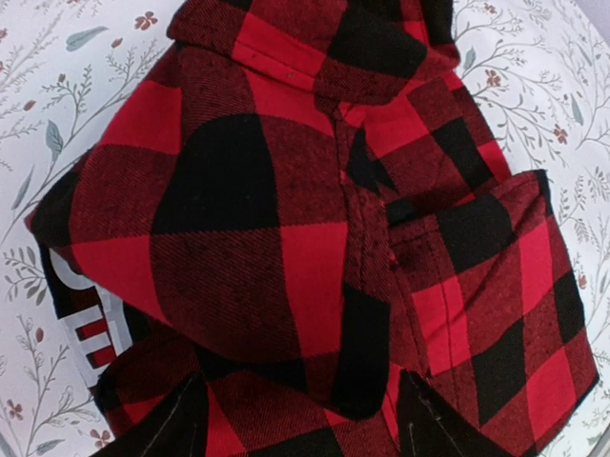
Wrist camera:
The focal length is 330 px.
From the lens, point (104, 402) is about 10.7cm away.
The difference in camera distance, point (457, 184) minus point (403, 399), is 7.0cm.
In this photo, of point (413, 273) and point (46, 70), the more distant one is point (46, 70).
